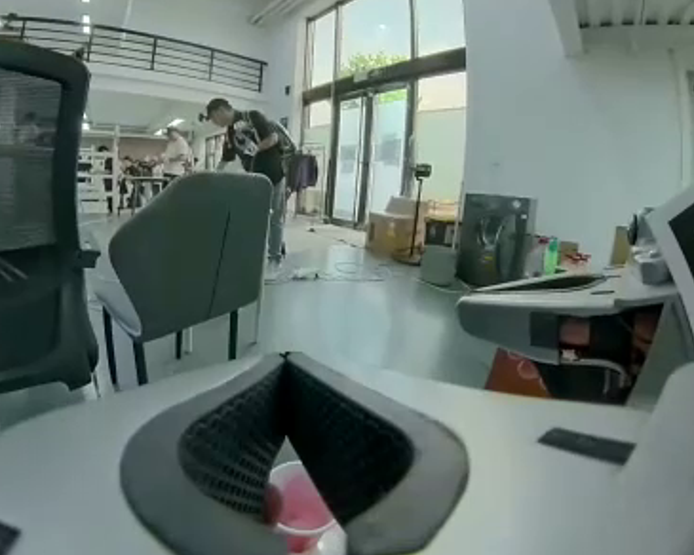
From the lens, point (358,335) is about 5.3 ft away.
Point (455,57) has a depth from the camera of 10.1 ft.
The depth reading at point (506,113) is 9.2 ft.
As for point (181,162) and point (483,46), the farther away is point (181,162).
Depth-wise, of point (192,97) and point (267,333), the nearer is point (267,333).
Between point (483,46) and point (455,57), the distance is 1.6 ft.
